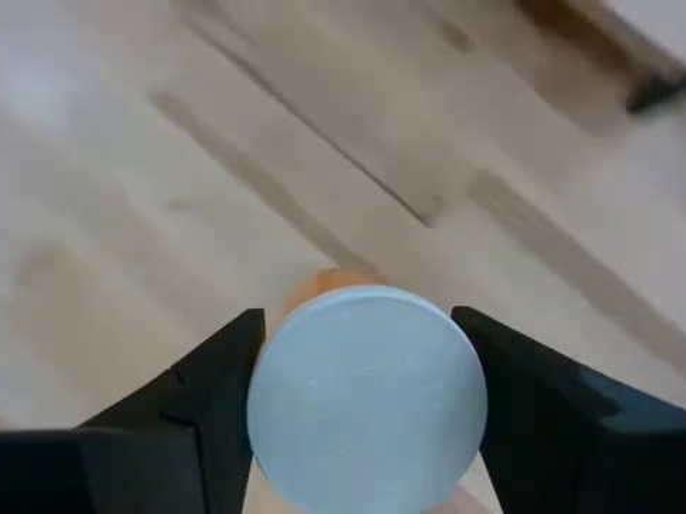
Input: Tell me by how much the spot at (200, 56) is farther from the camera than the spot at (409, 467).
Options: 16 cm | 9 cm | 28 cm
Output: 16 cm
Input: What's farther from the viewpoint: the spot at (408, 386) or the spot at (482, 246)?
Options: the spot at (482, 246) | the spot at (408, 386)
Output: the spot at (482, 246)
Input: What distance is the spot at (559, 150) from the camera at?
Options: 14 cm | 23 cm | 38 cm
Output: 23 cm
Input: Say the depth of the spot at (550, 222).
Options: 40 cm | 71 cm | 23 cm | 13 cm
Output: 23 cm
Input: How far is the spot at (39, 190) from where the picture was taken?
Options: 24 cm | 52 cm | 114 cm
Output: 24 cm
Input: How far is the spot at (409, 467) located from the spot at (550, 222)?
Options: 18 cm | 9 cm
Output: 18 cm
